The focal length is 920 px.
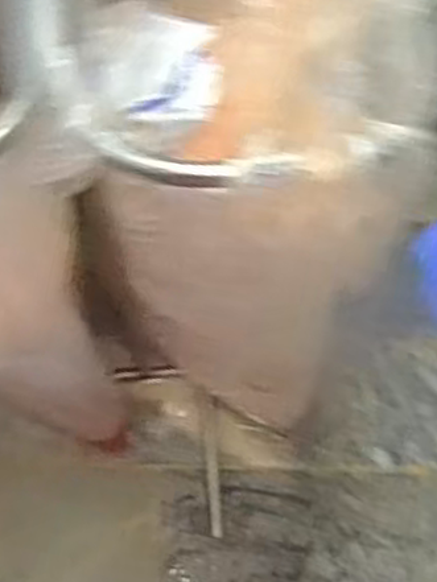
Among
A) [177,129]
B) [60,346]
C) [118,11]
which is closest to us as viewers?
[177,129]

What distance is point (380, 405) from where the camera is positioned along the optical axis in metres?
1.41

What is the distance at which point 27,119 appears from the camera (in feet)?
2.45

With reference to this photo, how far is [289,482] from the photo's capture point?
54.93 inches

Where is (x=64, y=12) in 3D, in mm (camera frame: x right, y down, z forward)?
(-127, -229, 751)

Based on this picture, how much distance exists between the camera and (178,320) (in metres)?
1.38

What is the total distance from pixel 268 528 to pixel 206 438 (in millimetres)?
162

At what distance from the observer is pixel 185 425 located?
4.630 feet

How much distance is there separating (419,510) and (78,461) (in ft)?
1.70

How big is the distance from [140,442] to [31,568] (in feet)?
0.83

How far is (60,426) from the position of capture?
55.44 inches

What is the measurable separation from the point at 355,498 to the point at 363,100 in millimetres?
763

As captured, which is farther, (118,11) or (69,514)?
(69,514)

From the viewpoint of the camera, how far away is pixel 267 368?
1.38 meters

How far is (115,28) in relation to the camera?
0.88m

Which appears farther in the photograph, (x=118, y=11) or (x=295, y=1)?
(x=118, y=11)

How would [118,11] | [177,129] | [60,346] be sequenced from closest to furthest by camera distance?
[177,129] → [118,11] → [60,346]

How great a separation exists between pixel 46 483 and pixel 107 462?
0.10m

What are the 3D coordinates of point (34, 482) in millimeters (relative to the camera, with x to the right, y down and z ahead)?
(-284, 297, 1409)

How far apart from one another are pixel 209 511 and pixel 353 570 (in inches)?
8.99

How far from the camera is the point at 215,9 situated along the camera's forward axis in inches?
35.36

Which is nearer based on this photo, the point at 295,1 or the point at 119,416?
the point at 295,1

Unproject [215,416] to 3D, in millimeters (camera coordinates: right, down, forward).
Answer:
(-5, 191, 1409)
